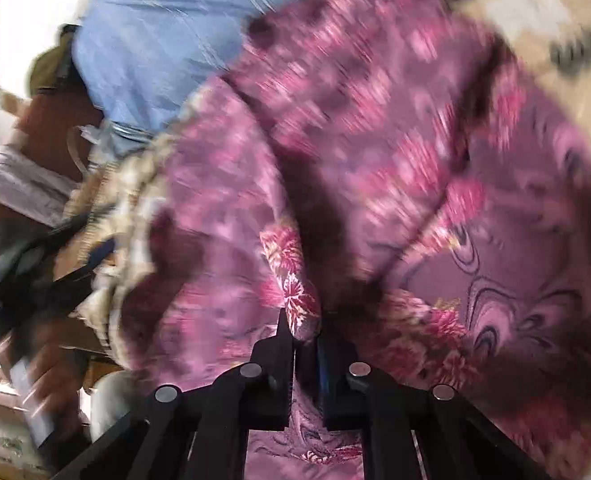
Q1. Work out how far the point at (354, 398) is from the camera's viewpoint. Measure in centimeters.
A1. It's roughly 7 cm from the lens.

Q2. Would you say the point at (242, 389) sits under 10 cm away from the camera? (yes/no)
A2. yes

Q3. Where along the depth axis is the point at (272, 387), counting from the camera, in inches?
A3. Depth: 3 in.

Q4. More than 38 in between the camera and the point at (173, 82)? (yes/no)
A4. no

